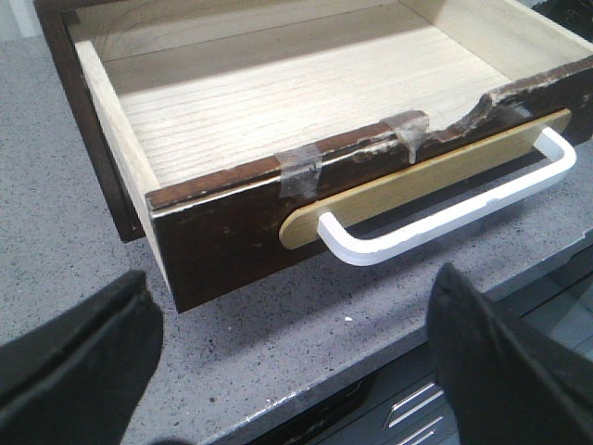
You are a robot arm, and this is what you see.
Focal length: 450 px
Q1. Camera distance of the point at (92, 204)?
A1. Roughly 42.7 centimetres.

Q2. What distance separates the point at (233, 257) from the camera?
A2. Approximately 21.5 centimetres.

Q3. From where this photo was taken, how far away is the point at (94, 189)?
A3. 44.1 centimetres from the camera.

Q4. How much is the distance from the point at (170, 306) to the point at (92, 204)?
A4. approx 14.3 centimetres

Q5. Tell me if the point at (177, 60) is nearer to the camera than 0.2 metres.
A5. No

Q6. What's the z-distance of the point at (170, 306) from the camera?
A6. Depth: 35.3 centimetres.

